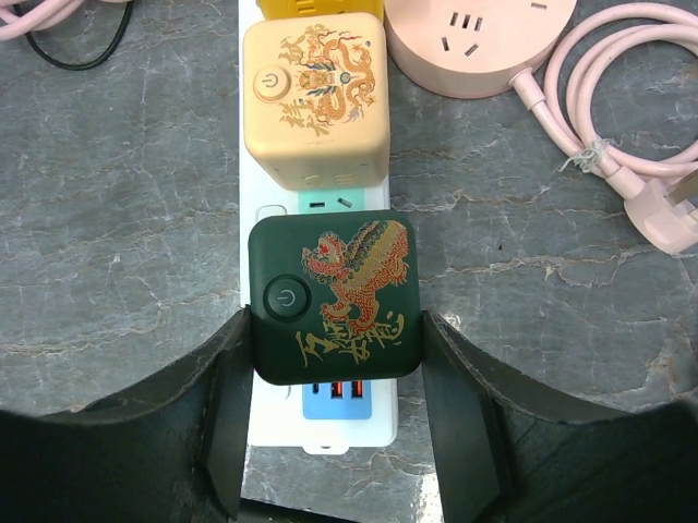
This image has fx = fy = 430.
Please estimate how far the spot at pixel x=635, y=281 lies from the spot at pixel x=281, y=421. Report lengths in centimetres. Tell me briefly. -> roughly 19.9 centimeters
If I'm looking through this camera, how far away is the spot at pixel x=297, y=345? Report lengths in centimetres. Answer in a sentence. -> I'd estimate 13.6 centimeters.
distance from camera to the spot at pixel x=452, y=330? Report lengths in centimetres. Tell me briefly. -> About 12.4 centimeters from the camera.
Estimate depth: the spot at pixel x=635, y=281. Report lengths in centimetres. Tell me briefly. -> Looks like 22.5 centimeters.
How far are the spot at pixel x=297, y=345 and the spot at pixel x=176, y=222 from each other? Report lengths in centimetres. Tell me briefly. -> Straight line: 15.9 centimeters.
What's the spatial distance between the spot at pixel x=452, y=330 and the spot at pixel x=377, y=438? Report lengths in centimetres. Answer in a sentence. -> That's roughly 10.5 centimeters.
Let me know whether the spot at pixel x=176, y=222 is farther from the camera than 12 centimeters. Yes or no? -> Yes.
